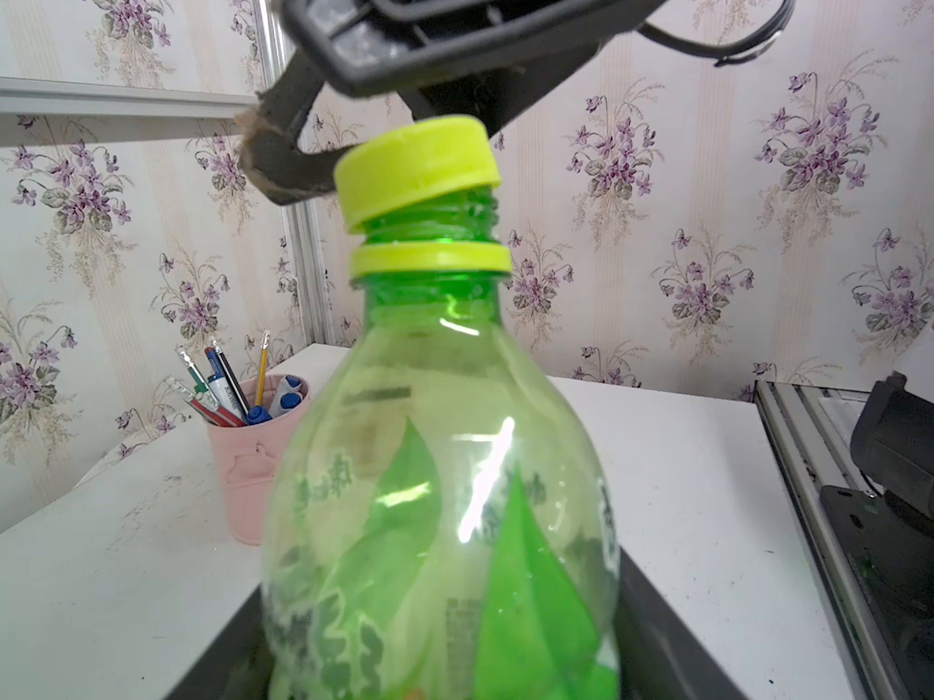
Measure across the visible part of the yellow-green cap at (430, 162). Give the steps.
Real size ≈ 2.7 cm
Opposite edges: (338, 194), (488, 143)
Apparent size = sqrt((488 - 338)^2 + (194 - 143)^2) = 158 px
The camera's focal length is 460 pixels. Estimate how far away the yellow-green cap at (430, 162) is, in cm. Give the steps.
Depth = focal length * real size / apparent size = 460 * 2.7 / 158 = 7.9 cm
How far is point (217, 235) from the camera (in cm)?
69.9
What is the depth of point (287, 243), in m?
0.831
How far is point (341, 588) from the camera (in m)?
0.061
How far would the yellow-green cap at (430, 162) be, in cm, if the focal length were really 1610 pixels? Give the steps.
Depth = focal length * real size / apparent size = 1610 * 2.7 / 158 = 27.5 cm
